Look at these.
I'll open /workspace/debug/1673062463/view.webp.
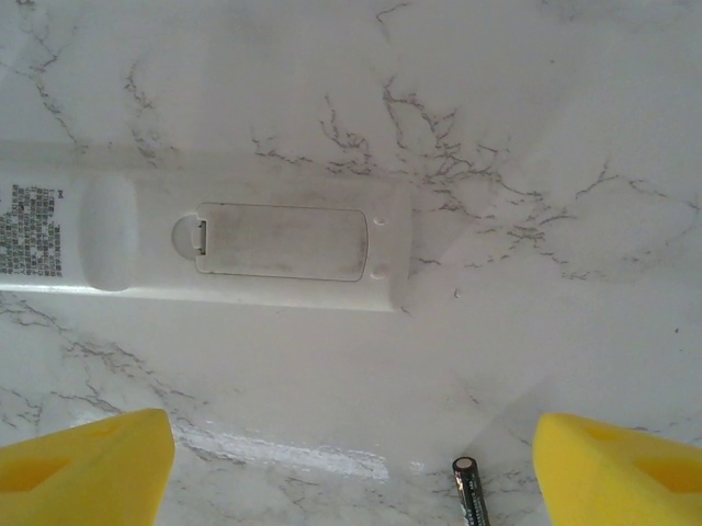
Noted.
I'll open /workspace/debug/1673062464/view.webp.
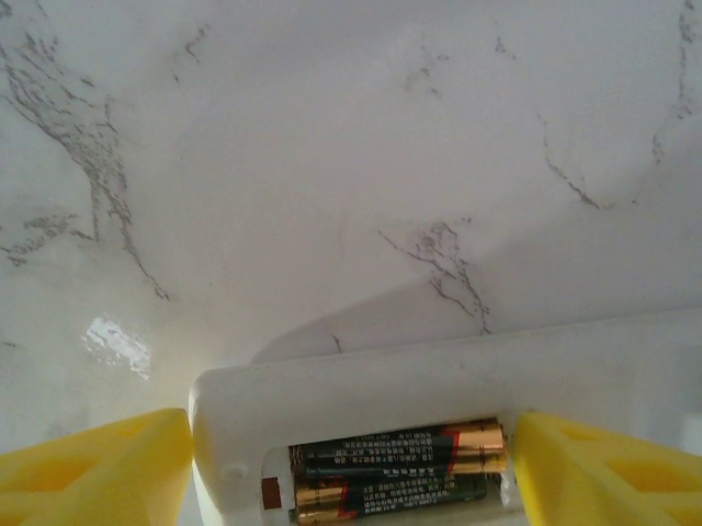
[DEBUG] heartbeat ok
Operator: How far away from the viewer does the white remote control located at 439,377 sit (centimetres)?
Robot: ~9.5 cm.
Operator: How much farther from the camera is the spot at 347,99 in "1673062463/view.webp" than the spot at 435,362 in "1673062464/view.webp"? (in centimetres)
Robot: 7.3 cm.
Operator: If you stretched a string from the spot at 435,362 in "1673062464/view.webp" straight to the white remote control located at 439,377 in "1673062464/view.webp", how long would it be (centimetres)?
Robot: ~0.3 cm.
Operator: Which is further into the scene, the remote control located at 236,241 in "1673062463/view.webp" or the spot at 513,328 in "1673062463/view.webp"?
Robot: The spot at 513,328 in "1673062463/view.webp".
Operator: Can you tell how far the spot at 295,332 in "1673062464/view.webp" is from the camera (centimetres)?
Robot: ~10.8 cm.
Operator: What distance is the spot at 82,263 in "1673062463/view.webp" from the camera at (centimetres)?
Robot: ~15.6 cm.
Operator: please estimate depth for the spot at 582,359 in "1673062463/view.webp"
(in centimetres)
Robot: ~17.9 cm.
